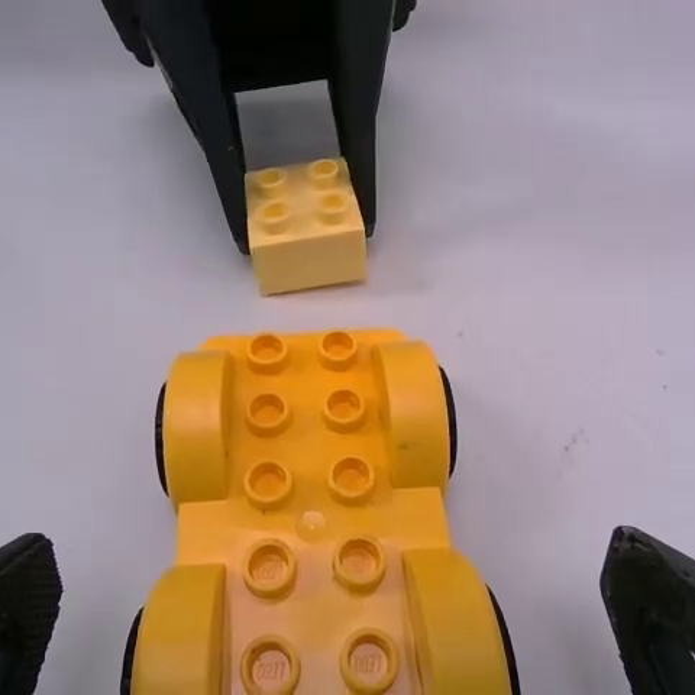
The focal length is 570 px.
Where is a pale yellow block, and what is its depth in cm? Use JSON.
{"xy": [309, 262], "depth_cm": 16.2}
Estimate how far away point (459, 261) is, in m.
0.181
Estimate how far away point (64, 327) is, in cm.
16.7
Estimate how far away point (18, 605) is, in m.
0.084
